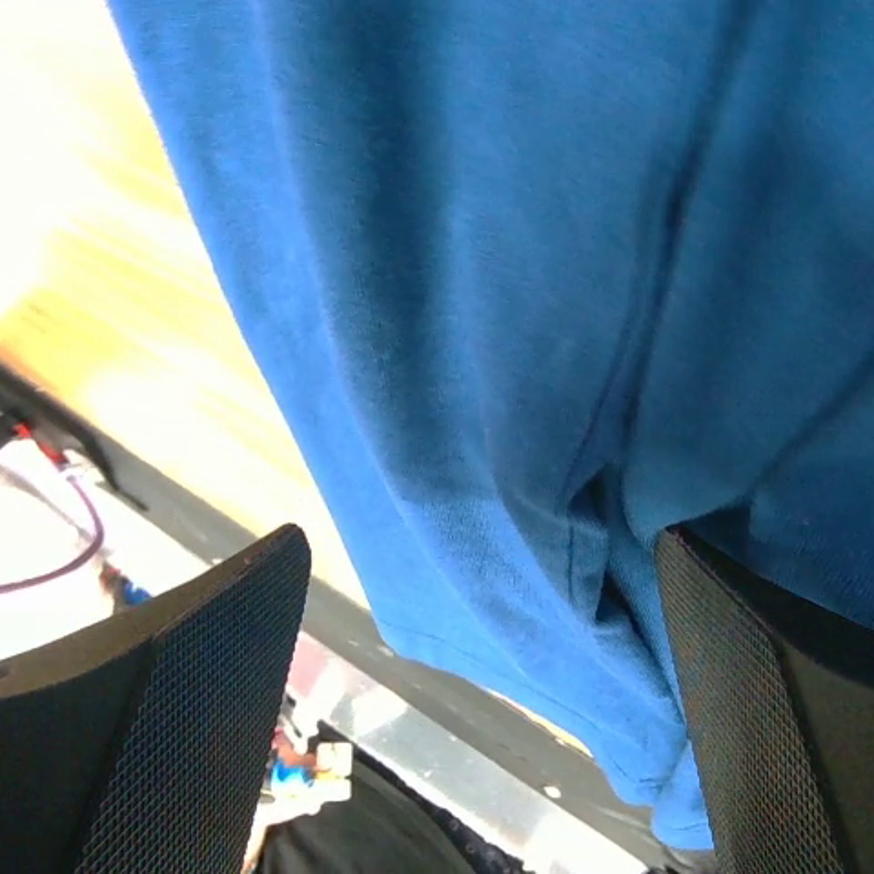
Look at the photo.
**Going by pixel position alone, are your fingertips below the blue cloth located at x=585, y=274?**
Yes

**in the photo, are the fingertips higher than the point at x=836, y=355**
No

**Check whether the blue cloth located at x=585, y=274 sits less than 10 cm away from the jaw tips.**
Yes

